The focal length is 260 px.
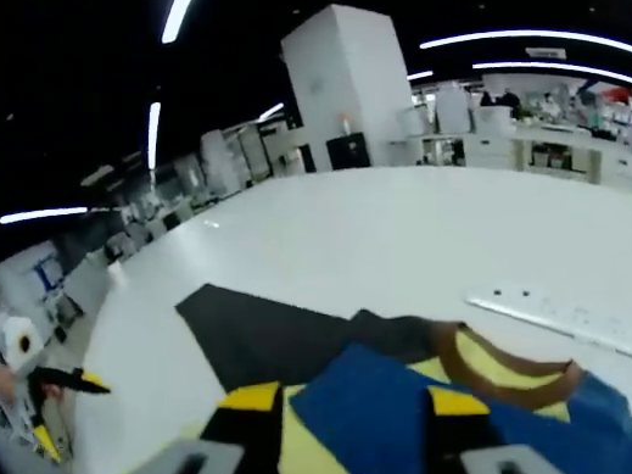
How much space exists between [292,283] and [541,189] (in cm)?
59.5

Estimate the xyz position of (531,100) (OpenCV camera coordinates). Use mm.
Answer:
(4367, -3198, 3425)

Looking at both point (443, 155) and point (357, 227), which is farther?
point (443, 155)

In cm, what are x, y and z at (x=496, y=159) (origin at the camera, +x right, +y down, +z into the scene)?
(136.2, -66.5, 156.9)

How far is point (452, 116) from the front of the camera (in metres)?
1.767

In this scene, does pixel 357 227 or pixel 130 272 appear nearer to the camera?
pixel 357 227

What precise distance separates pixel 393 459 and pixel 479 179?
0.687 meters

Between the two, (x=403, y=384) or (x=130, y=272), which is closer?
(x=403, y=384)

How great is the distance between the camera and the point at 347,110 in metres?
2.429

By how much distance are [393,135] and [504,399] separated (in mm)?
2835

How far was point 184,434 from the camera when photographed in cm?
17.2

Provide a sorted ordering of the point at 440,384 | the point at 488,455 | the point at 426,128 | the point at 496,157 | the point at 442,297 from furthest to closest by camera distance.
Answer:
the point at 426,128, the point at 496,157, the point at 442,297, the point at 440,384, the point at 488,455

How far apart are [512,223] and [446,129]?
1.948 metres

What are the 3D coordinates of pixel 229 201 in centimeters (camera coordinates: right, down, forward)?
(-51.1, -21.6, 144.3)

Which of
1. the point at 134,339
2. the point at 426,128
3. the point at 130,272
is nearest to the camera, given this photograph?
the point at 134,339

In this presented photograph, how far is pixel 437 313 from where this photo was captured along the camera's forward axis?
228mm

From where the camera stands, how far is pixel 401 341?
20.6cm

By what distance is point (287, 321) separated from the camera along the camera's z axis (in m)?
0.291

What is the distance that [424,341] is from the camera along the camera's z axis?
7.69 inches

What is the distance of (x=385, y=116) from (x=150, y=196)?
5035 mm

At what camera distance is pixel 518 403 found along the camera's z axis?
10.6 cm

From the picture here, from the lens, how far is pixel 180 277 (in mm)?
563

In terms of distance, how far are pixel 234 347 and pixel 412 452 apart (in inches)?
8.92
